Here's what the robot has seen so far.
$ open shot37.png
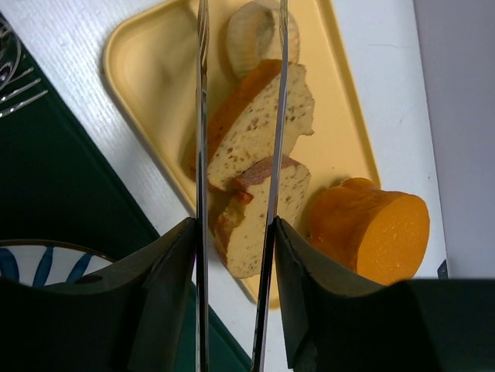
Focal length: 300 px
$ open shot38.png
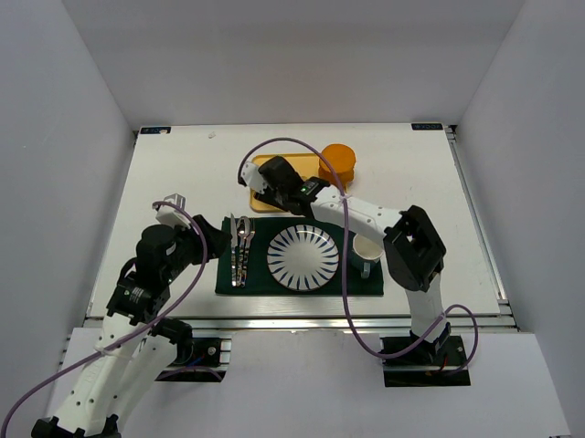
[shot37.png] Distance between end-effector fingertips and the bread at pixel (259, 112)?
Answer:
It's 10.4 centimeters.
